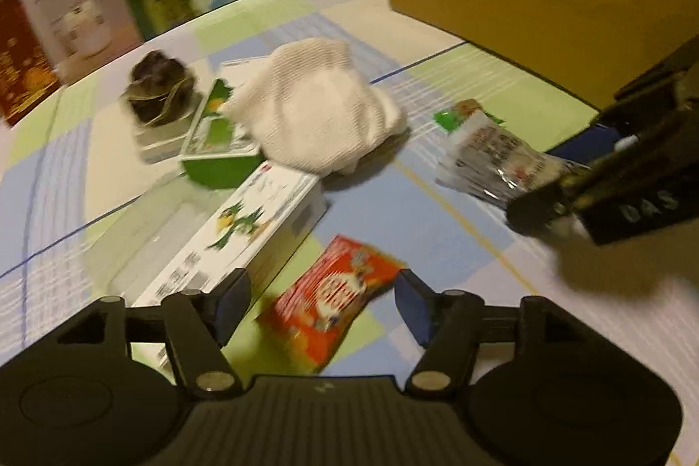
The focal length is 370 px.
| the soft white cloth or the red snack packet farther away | The soft white cloth. |
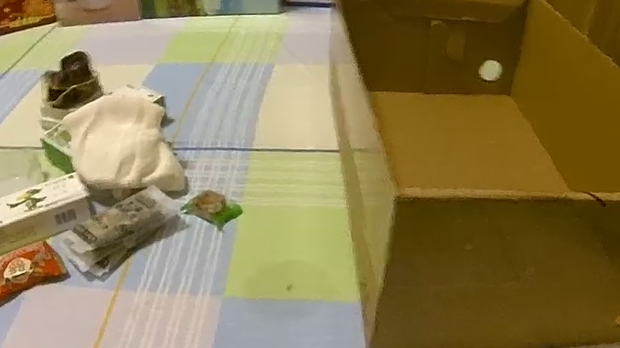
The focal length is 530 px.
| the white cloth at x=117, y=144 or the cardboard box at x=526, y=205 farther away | The white cloth. |
